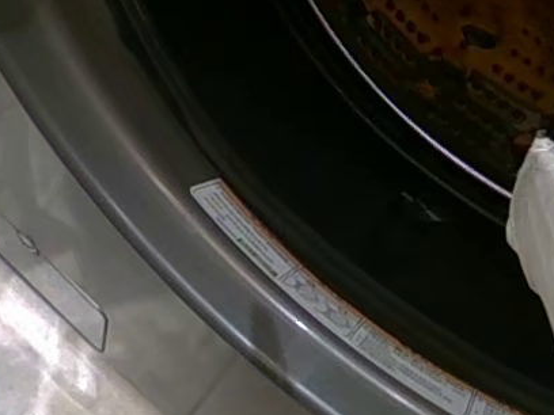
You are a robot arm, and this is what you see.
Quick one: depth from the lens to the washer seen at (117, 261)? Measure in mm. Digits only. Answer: 520
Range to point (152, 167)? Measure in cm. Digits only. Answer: 47.2
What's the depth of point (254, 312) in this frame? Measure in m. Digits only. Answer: 0.492
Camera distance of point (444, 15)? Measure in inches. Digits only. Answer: 25.9
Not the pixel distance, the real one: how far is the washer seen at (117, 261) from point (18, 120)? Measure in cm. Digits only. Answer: 10.8
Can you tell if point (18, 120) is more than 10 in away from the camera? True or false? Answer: true
